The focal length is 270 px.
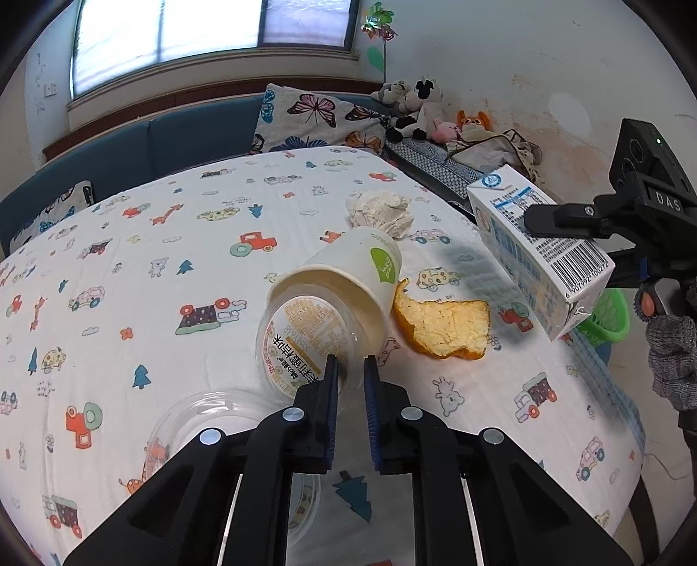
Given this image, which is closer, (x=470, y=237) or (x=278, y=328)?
(x=278, y=328)

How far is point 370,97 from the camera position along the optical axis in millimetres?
1087

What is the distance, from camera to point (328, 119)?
0.941 metres

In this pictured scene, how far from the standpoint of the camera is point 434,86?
0.923m

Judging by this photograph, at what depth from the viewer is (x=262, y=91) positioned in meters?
1.027

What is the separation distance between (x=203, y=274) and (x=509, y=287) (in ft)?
0.968

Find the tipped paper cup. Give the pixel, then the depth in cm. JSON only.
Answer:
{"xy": [349, 270], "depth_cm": 12.4}

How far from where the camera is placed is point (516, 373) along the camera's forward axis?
0.176 meters

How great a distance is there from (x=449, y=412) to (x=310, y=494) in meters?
0.099

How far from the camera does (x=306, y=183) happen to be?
0.339 metres

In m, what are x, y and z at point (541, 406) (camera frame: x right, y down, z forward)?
(0.151, 0.086, 0.156)

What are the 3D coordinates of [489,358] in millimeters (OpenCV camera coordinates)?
(109, 48, 183)

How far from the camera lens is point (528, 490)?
0.043 metres

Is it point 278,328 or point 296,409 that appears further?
point 278,328

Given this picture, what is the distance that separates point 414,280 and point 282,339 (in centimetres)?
13.9

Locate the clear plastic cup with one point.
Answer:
(305, 344)

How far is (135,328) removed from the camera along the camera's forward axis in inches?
6.29

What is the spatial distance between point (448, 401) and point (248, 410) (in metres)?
0.125

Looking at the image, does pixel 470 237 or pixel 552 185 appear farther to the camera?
pixel 552 185
